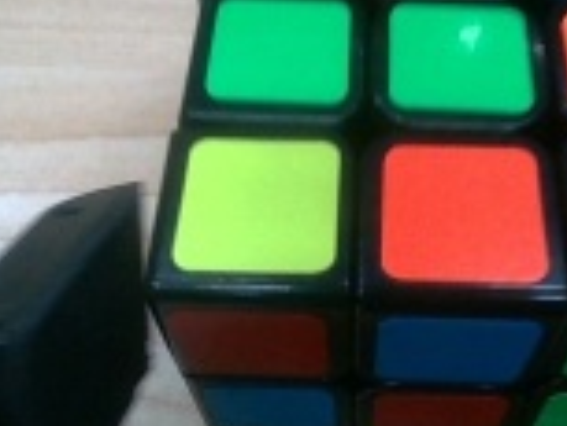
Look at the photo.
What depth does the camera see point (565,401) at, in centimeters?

roughly 8.4 centimeters

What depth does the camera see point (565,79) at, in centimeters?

roughly 7.8 centimeters

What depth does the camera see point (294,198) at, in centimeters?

roughly 6.9 centimeters

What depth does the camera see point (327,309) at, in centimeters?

roughly 6.8 centimeters

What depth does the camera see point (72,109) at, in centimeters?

roughly 15.6 centimeters

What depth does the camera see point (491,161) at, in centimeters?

roughly 7.2 centimeters

